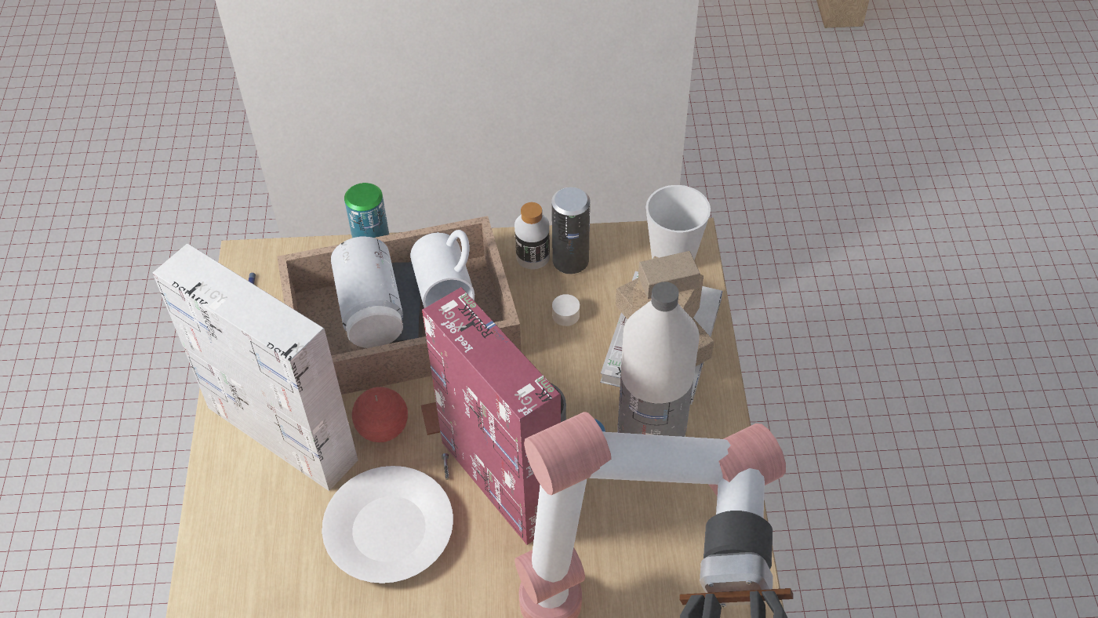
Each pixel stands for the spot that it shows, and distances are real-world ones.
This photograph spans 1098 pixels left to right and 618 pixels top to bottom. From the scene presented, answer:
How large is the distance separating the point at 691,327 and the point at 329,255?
0.574 m

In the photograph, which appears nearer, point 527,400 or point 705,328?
point 527,400

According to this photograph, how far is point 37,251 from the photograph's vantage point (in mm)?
2944

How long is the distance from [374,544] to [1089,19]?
2.776 metres

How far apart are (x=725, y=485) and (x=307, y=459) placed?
0.609 m

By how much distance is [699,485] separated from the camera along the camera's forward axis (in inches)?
62.05

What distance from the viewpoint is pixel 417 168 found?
7.321 feet

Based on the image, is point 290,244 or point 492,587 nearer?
point 492,587

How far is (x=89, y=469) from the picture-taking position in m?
2.573

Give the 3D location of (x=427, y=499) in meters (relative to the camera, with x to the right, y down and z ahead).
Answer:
(-0.152, 0.240, 1.556)

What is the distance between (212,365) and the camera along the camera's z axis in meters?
1.527

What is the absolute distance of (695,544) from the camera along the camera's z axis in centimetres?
152.5

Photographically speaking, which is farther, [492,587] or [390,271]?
[390,271]

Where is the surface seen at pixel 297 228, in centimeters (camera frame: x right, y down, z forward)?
(-47.5, -15.2, 234.1)

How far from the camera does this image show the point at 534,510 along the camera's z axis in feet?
4.834

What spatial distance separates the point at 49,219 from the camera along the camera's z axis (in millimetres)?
3006

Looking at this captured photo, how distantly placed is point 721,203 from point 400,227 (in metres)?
0.970
